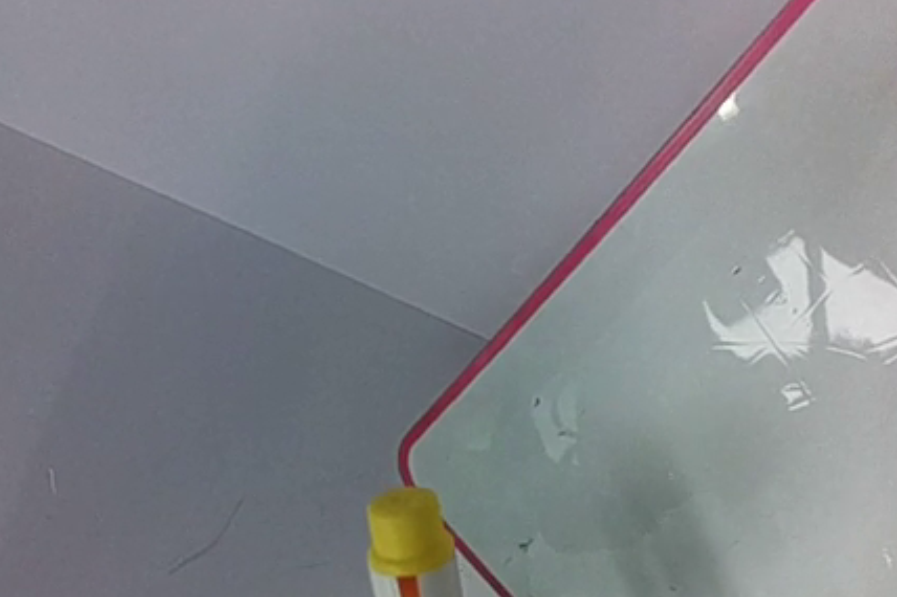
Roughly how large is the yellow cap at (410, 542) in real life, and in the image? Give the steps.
Actual span ≈ 1.0 cm
Edge pixels: (409, 488), (412, 574)
Apparent span = √((412 - 409)² + (574 - 488)²) = 86 px
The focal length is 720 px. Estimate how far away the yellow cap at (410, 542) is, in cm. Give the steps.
Depth = focal length · actual span / apparent span = 720 · 1.0 / 86 = 8.4 cm
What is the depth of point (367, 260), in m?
0.880
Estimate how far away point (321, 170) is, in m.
0.748
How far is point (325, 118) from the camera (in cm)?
67.6
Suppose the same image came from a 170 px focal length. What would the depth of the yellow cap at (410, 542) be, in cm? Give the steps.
Depth = focal length · actual span / apparent span = 170 · 1.0 / 86 = 2.0 cm
